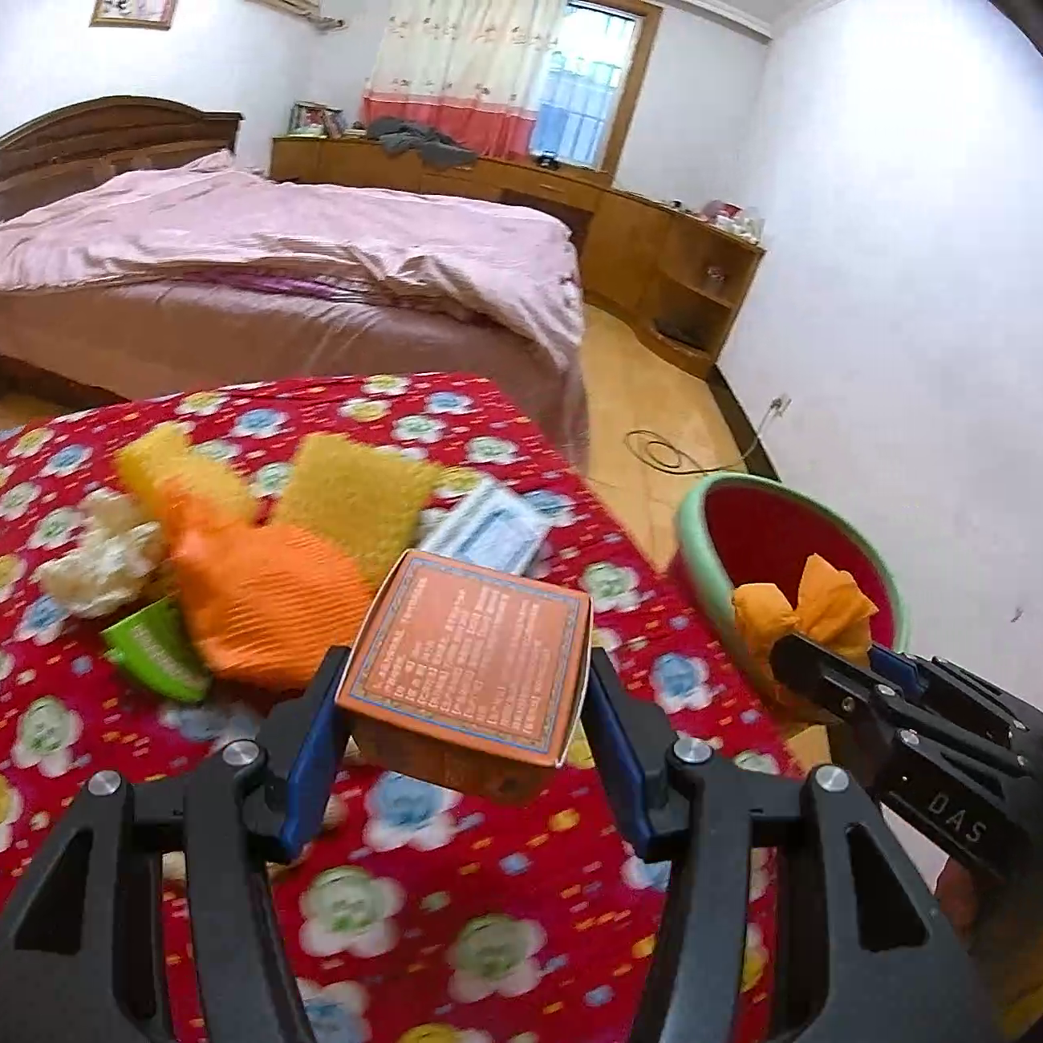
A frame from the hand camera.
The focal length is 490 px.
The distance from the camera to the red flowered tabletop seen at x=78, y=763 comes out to 5.8 in.
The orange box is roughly 1.9 in across.
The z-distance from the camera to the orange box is 3.9 in.
